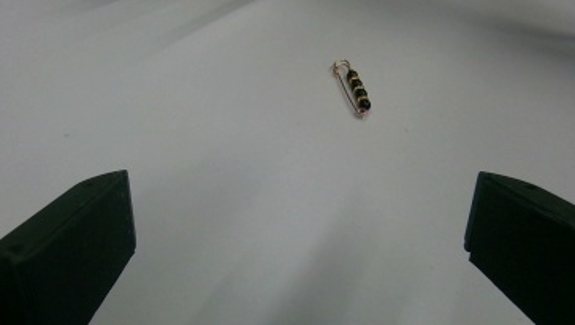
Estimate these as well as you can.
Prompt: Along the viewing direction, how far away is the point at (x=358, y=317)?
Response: About 5.6 inches.

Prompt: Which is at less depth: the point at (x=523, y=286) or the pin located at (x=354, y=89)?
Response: The point at (x=523, y=286).

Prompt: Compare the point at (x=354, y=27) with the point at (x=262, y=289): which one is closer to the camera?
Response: The point at (x=262, y=289).

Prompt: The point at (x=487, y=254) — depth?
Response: About 3.5 inches.

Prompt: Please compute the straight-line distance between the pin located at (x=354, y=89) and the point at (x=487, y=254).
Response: About 6.2 inches.

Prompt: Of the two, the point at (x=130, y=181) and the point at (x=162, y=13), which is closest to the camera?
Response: The point at (x=130, y=181).

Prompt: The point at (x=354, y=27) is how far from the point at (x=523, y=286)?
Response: About 10.1 inches.

